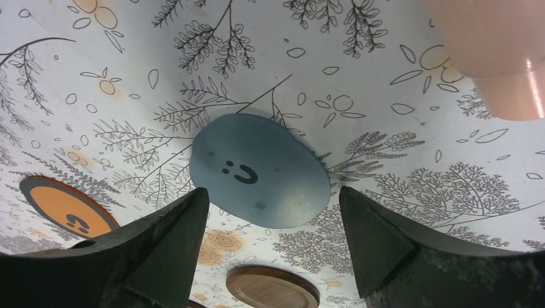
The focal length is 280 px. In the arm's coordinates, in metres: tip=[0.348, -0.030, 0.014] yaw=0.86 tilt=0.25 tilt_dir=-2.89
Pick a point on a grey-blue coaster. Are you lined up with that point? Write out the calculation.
Grey-blue coaster: at (261, 174)
Where the gripper would land: (277, 178)
Error right in the image ≈ -0.009 m
Error up in the image ≈ 0.001 m
Image right, in the arm's axes = (cos(yaw), sin(yaw)) = (cos(0.86), sin(0.86)) = (0.652, 0.758)
Image up, in the arm's axes = (-sin(yaw), cos(yaw)) = (-0.758, 0.652)
Move = error right * image right + error up * image up = -0.009 * (0.652, 0.758) + 0.001 * (-0.758, 0.652) = (-0.007, -0.006) m
Goal = tip + move = (0.348, -0.030) + (-0.007, -0.006) = (0.341, -0.036) m
Distance to move = sqrt((-0.007)^2 + (-0.006)^2) = 0.009 m
Lined up (within 0.02 m)? 0.009 < 0.02, so yes
